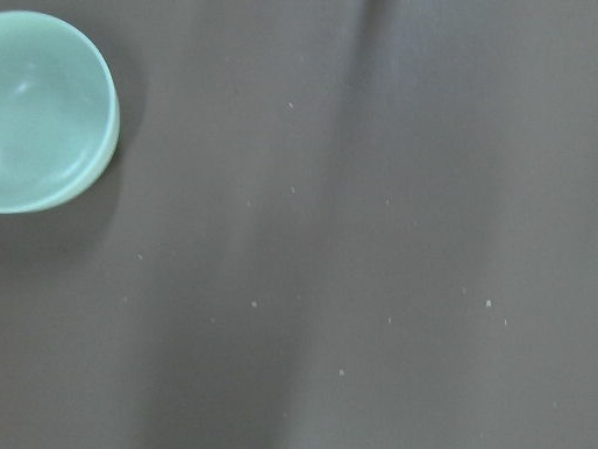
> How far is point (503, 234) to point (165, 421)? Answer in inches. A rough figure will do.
About 11 inches
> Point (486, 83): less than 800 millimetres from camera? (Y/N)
Y
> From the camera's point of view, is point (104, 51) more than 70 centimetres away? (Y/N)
N
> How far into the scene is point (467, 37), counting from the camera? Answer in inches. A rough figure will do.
About 16 inches
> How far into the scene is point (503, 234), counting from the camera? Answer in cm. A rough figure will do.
About 38 centimetres
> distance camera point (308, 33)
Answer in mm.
About 413 millimetres
